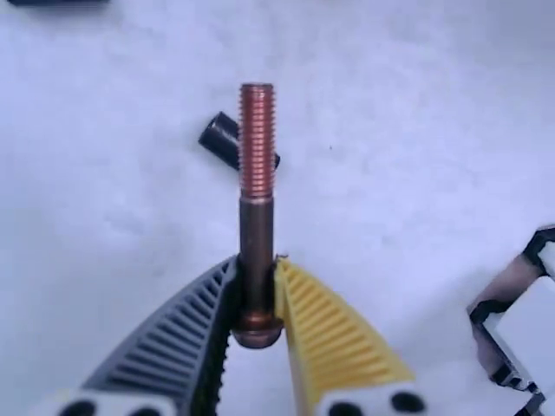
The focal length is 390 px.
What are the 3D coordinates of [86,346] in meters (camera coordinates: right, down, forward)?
(-0.116, 0.082, 0.236)

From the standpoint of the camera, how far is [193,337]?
0.301 ft

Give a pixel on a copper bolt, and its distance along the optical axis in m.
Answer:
(256,173), 0.104 m

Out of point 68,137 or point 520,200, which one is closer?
point 68,137

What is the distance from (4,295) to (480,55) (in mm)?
272

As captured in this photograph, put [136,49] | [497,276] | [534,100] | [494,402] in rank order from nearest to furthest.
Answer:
[136,49] → [534,100] → [497,276] → [494,402]

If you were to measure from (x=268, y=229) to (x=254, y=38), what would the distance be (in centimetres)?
9.6

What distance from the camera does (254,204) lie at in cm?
10.7

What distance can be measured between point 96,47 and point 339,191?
0.422ft

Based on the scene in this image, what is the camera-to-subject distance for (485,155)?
20.0 centimetres

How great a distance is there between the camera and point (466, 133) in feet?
0.64

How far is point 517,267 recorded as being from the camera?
0.763ft

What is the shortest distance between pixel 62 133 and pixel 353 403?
0.553 ft

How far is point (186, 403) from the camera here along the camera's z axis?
0.07 m

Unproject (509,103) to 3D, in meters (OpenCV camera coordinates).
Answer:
(0.111, -0.051, 0.188)

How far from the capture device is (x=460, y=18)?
0.17 meters

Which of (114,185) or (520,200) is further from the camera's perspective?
(520,200)

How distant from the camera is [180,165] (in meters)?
0.19
